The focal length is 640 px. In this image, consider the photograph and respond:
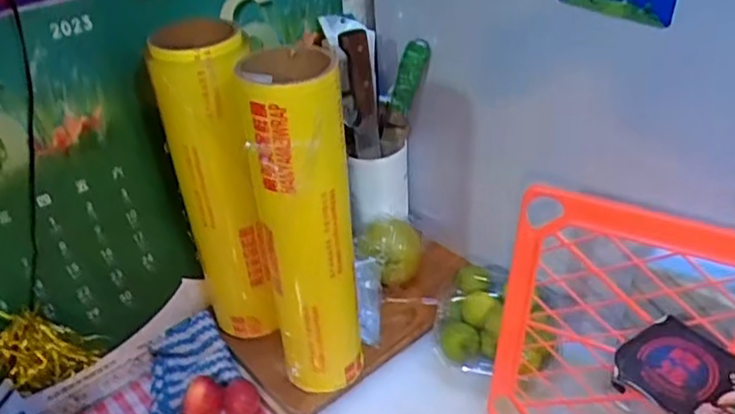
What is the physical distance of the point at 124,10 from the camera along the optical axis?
24.62 inches

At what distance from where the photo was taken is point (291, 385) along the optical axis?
2.338 ft

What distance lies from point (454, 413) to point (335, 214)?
26.8cm

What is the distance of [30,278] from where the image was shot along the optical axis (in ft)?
2.181

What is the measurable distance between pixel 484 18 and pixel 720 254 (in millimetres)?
331

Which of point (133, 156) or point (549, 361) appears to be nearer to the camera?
point (549, 361)

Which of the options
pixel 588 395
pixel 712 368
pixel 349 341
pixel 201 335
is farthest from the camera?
pixel 201 335

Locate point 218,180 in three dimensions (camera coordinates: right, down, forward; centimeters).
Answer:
(-15.4, -2.7, 65.7)

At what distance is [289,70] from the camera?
0.568 metres

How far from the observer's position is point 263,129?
1.728ft

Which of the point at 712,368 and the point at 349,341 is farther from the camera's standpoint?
the point at 349,341

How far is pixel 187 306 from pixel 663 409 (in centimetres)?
55.1

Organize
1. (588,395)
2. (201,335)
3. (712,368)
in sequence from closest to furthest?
(712,368)
(588,395)
(201,335)

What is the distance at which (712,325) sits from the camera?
1.712 ft

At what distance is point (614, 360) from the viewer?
0.572 metres

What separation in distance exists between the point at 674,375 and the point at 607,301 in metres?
0.084

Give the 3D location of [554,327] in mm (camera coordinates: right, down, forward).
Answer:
(176, 114, 598)

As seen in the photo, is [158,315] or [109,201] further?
[158,315]

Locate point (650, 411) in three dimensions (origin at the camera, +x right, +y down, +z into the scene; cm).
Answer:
(25.6, 18.5, 57.4)

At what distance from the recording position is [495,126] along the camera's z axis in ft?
2.641

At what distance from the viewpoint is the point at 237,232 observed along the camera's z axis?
69.5cm

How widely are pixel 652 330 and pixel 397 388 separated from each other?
29.1 cm

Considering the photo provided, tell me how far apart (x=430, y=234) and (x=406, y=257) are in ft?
0.357
